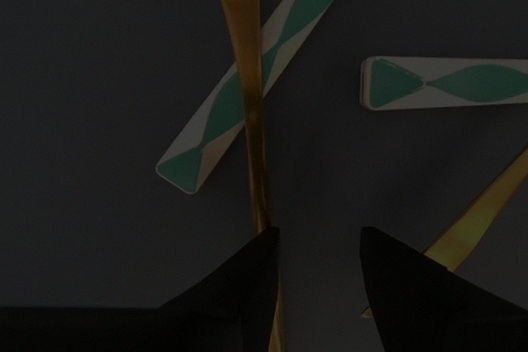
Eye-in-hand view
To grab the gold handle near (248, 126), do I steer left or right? Left.
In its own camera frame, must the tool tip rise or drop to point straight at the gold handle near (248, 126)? Up.
